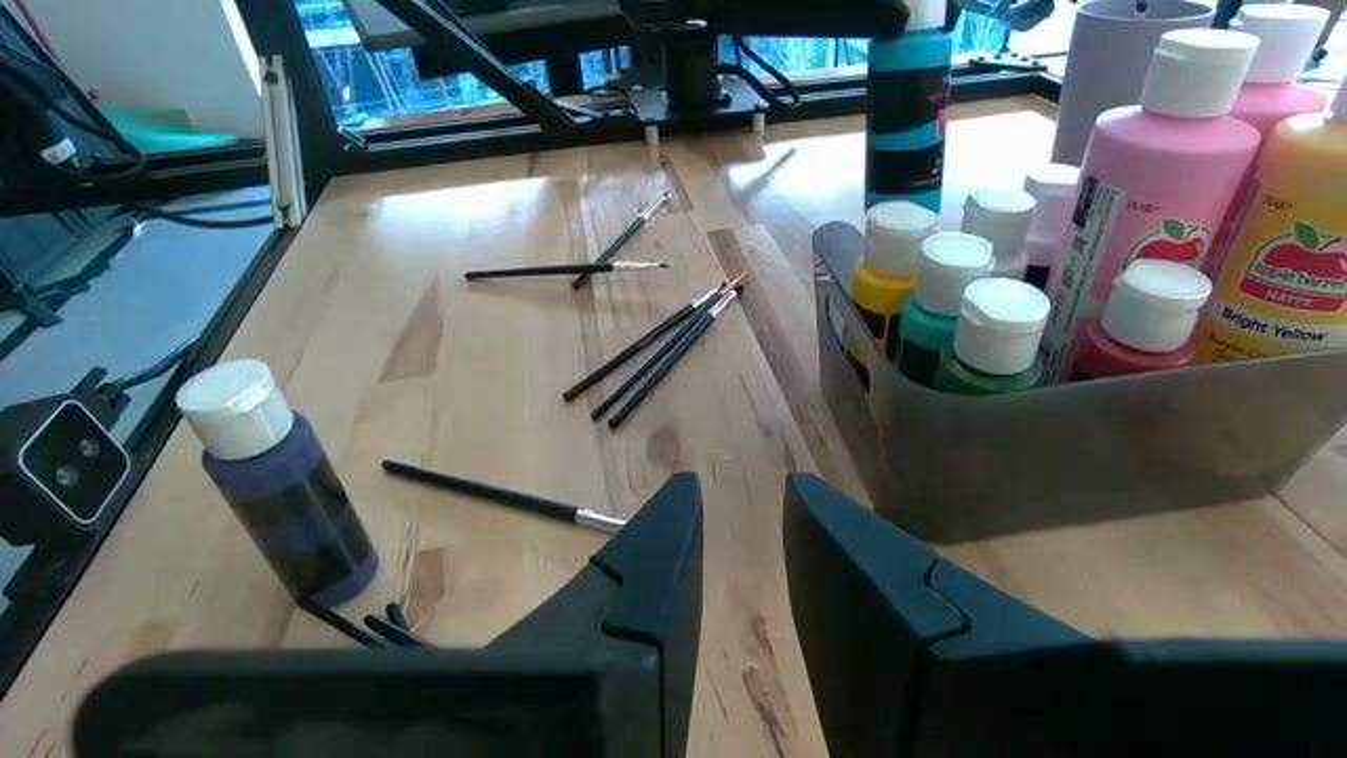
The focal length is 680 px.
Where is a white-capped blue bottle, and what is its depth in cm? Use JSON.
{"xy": [910, 55], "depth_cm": 27.6}
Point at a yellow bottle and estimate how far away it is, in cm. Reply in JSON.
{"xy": [1274, 314], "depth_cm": 23.9}
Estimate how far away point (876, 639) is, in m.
0.067
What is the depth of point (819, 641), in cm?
8.4
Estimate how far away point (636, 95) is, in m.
0.704
